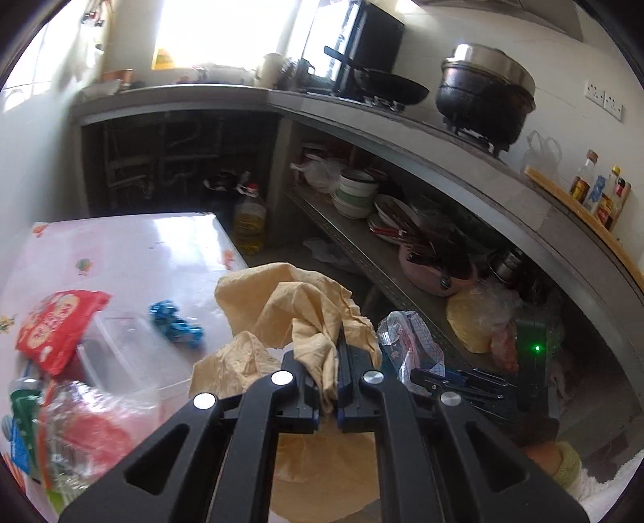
Input: Where along the depth axis is the desk at (133,249), counting from the camera, in cm? Just the number.
Output: 36.7
Input: Figure out whether the crumpled tan paper bag at (298,309) or the blue foil wad at (174,324) is nearer the camera.
Output: crumpled tan paper bag
Input: Distance of the spot at (166,250) from camera < 60cm?
Output: yes
Input: Please report the distance between the lens and the spot at (494,341). (Unit: cm) Just the number.
Output: 46.1
Input: Can you tell if the spot at (186,272) is closer to the camera than the spot at (391,282)?
Output: yes
Input: Depth ordering question: the spot at (454,118) in front of the spot at (327,196) relative to the camera?
Output: yes
Input: What is the true 3D distance from the desk at (133,249) to the spot at (391,282), in cm? Just the number.
Output: 63.0
Input: Range to the spot at (266,198), in cm? Just the number.
Output: 115.5
